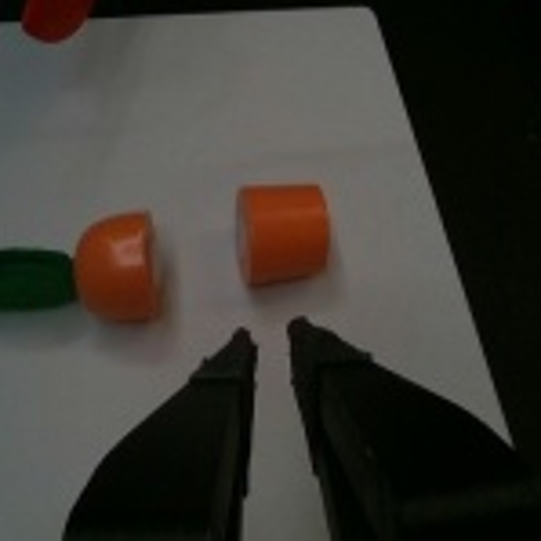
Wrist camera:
Question: depth of the spot at (422, 317) relative to the spot at (56, 448), how much more
Answer: About 4.9 cm

Question: depth from camera for the spot at (288, 216)
Answer: About 27.4 cm

Question: Depth to the spot at (107, 241), please.
Answer: About 25.7 cm

